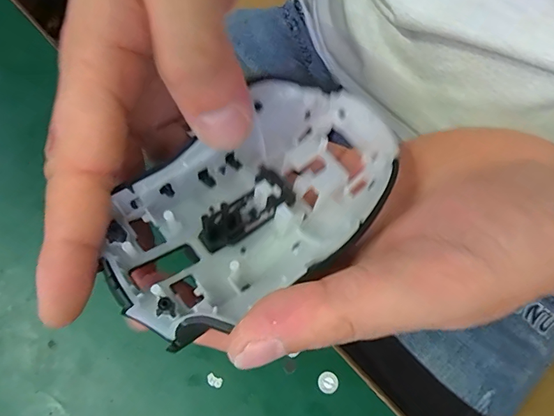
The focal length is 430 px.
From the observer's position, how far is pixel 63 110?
0.450 feet

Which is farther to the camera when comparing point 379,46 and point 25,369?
point 379,46

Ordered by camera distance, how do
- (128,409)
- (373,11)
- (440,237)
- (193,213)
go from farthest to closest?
(373,11) > (128,409) > (193,213) > (440,237)

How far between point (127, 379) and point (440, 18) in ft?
0.832

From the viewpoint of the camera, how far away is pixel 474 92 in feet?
0.826

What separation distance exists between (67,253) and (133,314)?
0.028m

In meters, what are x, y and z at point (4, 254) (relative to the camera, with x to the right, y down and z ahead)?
(-0.157, 0.027, 0.247)

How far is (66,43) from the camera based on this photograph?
14.7 cm

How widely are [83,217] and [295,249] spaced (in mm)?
79

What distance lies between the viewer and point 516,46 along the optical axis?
0.225m

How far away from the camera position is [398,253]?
12.7 centimetres

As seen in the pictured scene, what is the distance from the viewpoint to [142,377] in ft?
0.739

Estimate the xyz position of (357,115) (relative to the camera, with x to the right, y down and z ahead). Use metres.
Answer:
(0.033, -0.038, 0.177)

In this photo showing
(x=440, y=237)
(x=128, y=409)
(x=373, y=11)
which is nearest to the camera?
(x=440, y=237)

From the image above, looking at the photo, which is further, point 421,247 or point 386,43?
point 386,43

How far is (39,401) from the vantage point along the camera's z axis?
222 millimetres

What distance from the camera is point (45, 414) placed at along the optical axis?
0.720ft

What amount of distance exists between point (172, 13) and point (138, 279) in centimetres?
9.5

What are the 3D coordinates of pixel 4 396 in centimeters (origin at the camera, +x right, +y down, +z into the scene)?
(-14.0, 9.7, 22.1)

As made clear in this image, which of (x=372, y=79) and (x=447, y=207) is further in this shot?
(x=372, y=79)

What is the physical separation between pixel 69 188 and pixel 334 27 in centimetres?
25.1

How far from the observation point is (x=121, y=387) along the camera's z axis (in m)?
0.224
